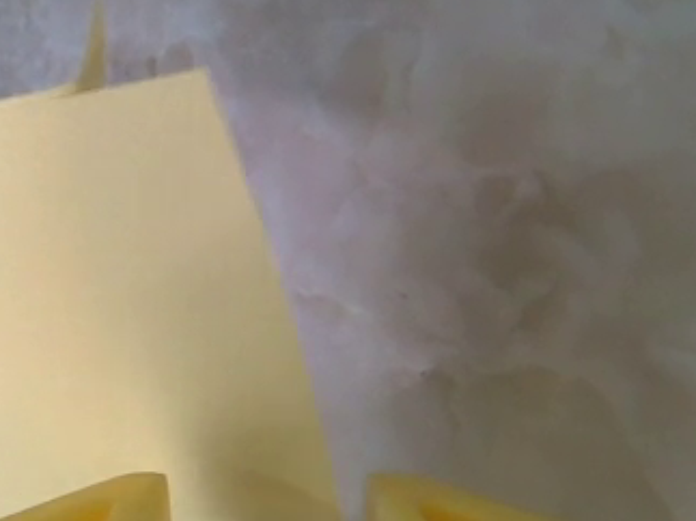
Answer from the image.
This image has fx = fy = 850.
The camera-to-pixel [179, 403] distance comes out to nine centimetres.
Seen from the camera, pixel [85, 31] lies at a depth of thirty-four centimetres.
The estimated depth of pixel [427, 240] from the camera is seventeen centimetres.
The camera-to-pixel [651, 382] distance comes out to thirteen centimetres.
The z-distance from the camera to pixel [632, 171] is fourteen centimetres.
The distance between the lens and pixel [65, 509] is eight centimetres.
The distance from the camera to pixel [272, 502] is nine centimetres.
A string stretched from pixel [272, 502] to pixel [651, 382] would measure seven centimetres.
